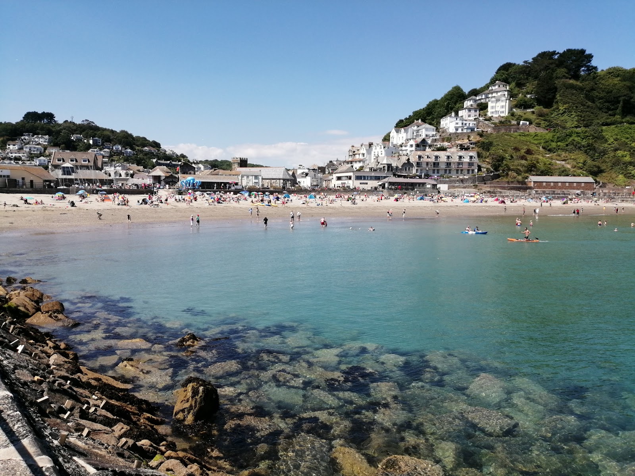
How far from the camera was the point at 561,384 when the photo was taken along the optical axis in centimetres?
1184

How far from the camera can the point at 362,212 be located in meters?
71.6

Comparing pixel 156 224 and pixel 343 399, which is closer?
pixel 343 399

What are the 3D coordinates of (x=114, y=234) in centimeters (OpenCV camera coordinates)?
(-2072, -38, 4297)

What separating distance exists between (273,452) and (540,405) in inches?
270

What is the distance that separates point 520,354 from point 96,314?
54.1 feet

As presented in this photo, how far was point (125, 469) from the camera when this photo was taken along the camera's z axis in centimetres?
548

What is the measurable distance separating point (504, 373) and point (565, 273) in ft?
58.2

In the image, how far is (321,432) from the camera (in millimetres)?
9359

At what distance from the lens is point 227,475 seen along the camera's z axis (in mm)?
7656

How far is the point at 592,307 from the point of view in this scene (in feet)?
63.5

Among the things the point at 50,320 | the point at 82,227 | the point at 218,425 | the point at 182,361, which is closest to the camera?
the point at 218,425

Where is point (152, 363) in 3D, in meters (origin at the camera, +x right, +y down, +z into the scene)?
(-4.98, 3.78, 12.71)

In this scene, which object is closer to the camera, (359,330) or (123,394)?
(123,394)

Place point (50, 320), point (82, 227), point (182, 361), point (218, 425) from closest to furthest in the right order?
point (218, 425) → point (182, 361) → point (50, 320) → point (82, 227)

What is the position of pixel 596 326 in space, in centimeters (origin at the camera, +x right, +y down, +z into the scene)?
(1113, 352, 1678)

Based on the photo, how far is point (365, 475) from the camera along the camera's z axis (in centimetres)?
792

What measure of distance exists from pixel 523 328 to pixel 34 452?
1652cm

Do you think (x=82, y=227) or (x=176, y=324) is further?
(x=82, y=227)

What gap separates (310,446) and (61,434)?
484 cm

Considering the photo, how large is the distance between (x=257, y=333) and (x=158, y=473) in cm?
1000

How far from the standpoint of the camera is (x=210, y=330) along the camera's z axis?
634 inches

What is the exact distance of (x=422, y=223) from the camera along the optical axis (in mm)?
58812
